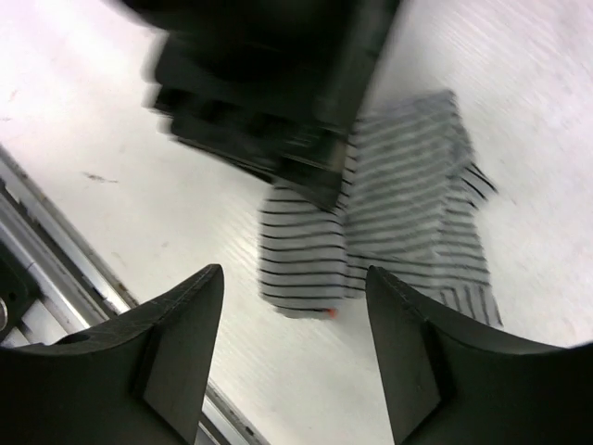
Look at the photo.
What distance separates the spot at (x=196, y=341) from the underwear at (x=408, y=204)? -> 13.2 centimeters
What distance separates the spot at (x=142, y=205) from the spot at (x=445, y=254)? -> 19.4 centimeters
What distance separates the spot at (x=318, y=354) from the spot at (x=292, y=133)? -> 15.4 centimeters
What distance separates the spot at (x=203, y=308) from the spot at (x=317, y=208)? -> 8.4 centimeters
What distance separates the underwear at (x=408, y=204) from the camera? -> 19.7 centimeters
Work out which of the spot at (x=196, y=341) and the spot at (x=317, y=208) is closer to the camera. -> the spot at (x=196, y=341)
Tell me which of the spot at (x=203, y=308) and the spot at (x=445, y=254) is more distant from the lens. -> the spot at (x=445, y=254)
